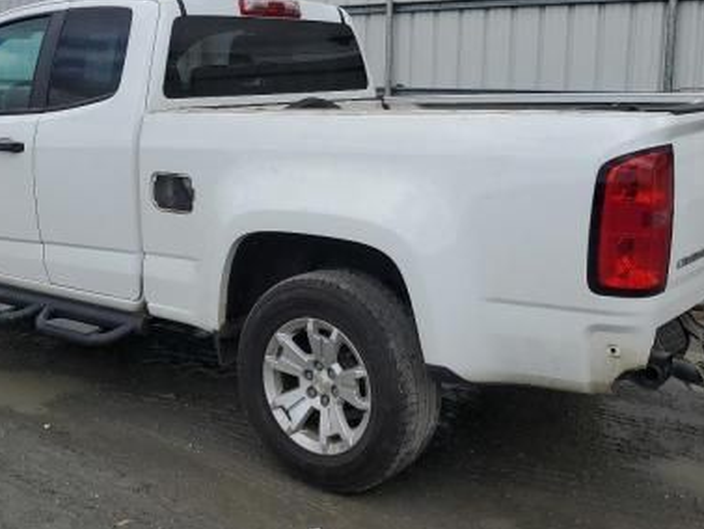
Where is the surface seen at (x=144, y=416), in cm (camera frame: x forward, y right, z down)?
(462, -96, 70)

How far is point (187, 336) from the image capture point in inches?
231

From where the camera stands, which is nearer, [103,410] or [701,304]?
[701,304]

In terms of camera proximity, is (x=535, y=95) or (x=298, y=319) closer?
(x=298, y=319)

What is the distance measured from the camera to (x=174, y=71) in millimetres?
4359

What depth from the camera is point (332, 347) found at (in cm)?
371

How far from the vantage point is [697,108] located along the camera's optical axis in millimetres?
3405

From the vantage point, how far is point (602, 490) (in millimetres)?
3927

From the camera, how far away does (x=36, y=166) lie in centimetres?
458

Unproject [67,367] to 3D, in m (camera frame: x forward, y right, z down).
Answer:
(5.33, -1.52, 0.55)

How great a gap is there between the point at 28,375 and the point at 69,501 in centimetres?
164

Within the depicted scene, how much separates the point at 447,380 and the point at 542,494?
715mm

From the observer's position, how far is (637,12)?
9095mm

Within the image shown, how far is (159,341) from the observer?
5775 mm

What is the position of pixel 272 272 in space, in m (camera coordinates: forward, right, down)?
(4.20, -0.33, 0.03)

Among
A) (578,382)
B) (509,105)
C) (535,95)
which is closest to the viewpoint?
(578,382)

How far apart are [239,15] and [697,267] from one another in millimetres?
2429

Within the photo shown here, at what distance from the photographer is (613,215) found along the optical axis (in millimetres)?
3052

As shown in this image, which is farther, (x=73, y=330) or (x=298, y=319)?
(x=73, y=330)

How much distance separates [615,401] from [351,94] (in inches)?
82.1

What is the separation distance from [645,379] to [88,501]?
2056 mm

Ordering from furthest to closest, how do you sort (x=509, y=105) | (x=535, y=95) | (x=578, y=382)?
(x=535, y=95)
(x=509, y=105)
(x=578, y=382)

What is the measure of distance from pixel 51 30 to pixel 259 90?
103 centimetres
